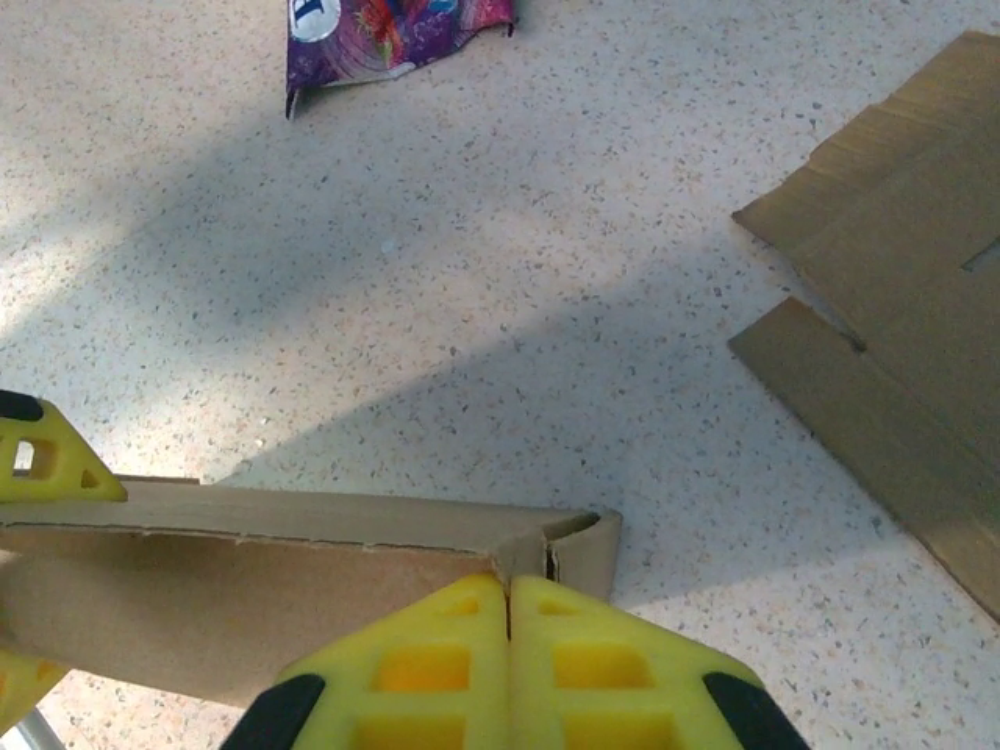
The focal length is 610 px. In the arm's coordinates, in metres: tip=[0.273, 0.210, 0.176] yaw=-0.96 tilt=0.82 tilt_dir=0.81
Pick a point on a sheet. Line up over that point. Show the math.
Sheet: pixel (907, 342)
Going straight down, the gripper lands at: (600, 601)
Error right in the picture ≈ 0.127 m
Error up in the picture ≈ 0.093 m
Picture right, in the arm's axes = (cos(yaw), sin(yaw)) = (cos(-0.96), sin(-0.96)) = (0.574, -0.819)
Picture up, in the arm's axes = (-sin(yaw), cos(yaw)) = (0.819, 0.574)
Move = error right × picture right + error up × picture up = 0.127 × (0.574, -0.819) + 0.093 × (0.819, 0.574) = (0.149, -0.051) m
Target = tip + move = (0.273, 0.210) + (0.149, -0.051) = (0.422, 0.159) m
Distance to move = √(0.149² + (-0.051)²) = 0.157 m
Lined up to begin with (within 0.02 m)? 0.157 ≥ 0.02, so no
